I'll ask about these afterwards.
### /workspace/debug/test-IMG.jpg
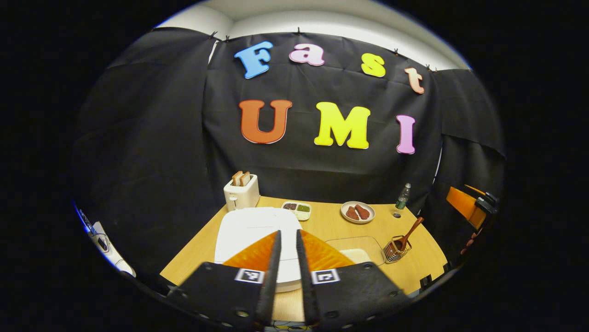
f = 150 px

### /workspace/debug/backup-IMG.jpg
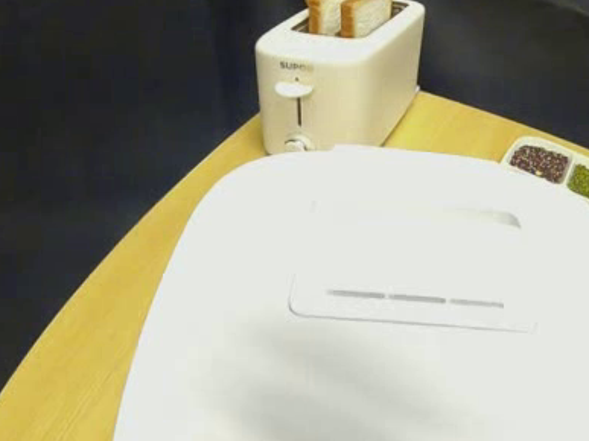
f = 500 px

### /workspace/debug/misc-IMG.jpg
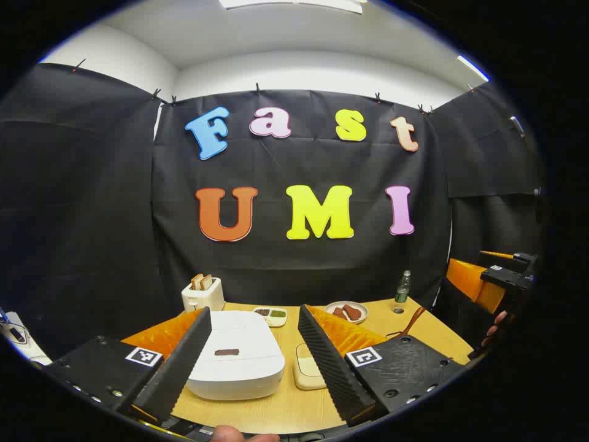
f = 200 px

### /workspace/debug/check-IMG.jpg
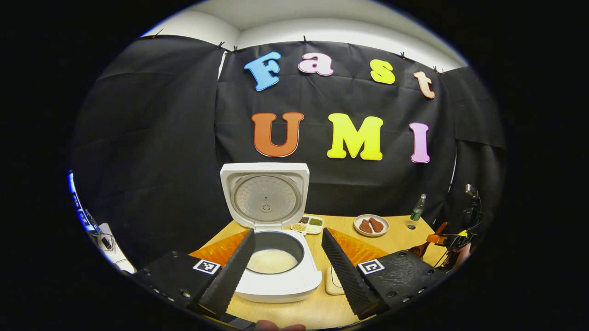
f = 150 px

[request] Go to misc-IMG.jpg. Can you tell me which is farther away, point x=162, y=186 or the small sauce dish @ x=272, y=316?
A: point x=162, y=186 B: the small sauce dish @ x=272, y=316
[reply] A
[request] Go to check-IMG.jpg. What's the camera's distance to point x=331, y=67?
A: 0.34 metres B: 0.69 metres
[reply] B
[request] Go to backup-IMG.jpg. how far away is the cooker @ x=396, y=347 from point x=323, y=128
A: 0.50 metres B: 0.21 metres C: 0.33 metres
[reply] C
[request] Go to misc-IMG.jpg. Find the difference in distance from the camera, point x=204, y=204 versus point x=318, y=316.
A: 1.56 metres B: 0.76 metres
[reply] B
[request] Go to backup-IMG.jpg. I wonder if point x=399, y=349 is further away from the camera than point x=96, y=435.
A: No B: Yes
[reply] A
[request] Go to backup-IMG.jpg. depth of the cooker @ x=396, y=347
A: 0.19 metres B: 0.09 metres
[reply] A
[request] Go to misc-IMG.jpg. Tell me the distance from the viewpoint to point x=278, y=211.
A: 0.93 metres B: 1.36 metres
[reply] A
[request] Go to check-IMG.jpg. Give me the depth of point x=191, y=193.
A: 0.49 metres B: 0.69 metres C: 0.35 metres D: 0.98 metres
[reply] B
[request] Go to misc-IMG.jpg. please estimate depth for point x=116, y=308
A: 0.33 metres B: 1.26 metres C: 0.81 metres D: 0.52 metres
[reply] D
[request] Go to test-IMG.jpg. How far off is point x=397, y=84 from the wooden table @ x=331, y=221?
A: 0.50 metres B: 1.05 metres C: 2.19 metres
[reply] B
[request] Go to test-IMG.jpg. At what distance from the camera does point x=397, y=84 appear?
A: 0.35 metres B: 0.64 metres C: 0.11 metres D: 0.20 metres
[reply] B
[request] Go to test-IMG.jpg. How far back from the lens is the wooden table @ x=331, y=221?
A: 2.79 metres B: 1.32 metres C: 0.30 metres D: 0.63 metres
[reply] D
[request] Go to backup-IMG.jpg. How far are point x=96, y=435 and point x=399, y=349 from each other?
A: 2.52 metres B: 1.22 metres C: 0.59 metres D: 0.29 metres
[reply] D
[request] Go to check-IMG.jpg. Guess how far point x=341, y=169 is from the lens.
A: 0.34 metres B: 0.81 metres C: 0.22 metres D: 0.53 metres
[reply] B
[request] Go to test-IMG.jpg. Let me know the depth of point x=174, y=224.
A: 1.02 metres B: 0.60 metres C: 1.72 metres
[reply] B
